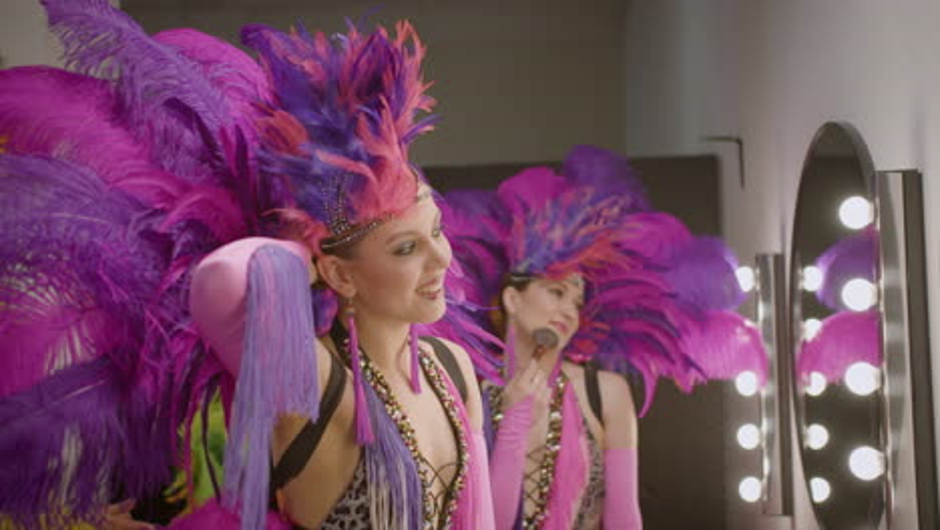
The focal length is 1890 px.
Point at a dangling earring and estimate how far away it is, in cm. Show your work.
Location: (358, 380)
Edges: (348, 298), (366, 444)
Size in the image = √((366 - 348)² + (444 - 298)²) = 147 px
Actual size ≈ 12.5 cm
Distance = focal length · actual size / size in the image = 1890 · 12.5 / 147 = 160.7 cm
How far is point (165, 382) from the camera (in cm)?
159.5
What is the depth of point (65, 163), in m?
1.544
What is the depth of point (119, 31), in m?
1.571
